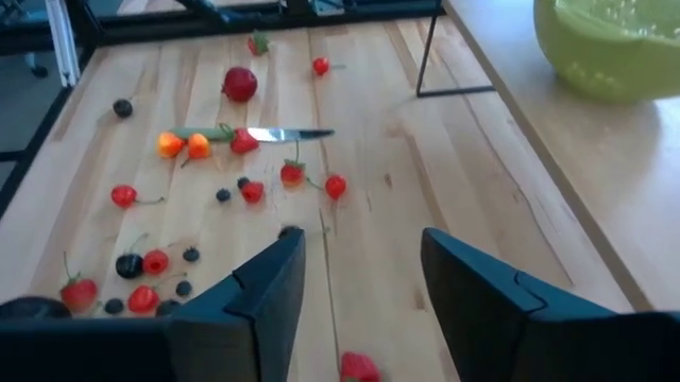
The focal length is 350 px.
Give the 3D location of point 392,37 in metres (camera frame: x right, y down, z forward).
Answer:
(0.094, -0.264, 0.597)

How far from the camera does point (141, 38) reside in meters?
0.61

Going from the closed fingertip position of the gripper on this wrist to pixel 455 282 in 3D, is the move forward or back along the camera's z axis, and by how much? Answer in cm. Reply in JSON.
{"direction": "back", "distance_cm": 2.1}

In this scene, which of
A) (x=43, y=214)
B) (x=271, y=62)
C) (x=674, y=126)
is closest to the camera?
(x=674, y=126)

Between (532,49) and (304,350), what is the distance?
13.24 inches

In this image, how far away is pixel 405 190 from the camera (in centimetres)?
39.8

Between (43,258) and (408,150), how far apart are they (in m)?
0.42

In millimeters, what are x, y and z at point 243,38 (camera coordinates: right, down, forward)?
(-166, -267, 608)

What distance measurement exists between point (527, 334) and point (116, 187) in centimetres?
43.0

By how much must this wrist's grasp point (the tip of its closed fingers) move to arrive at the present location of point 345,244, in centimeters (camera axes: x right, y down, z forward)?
(-0.3, 3.8, 24.9)

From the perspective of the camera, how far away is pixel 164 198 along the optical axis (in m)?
0.40

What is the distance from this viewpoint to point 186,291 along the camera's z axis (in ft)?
1.07

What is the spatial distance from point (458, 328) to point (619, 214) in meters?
0.18

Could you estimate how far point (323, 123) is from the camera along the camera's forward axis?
1.534 feet

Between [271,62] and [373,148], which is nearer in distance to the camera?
[373,148]

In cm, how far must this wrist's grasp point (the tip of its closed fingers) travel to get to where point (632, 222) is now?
18.5

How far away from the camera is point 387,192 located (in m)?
0.40

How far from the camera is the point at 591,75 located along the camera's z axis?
0.726 ft

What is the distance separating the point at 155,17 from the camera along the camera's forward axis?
62.9 cm

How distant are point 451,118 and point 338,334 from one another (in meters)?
0.32

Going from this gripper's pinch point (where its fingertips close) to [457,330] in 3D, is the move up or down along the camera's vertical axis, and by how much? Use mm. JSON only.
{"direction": "down", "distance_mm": 18}

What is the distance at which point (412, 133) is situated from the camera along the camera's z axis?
0.45 meters

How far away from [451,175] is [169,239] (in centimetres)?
32.3

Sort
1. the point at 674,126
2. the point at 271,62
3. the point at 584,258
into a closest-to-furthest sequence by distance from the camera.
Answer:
the point at 674,126 → the point at 584,258 → the point at 271,62

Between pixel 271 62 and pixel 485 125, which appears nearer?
pixel 485 125

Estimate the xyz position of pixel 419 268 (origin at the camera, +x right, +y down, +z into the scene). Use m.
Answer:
(0.080, 0.078, 0.340)
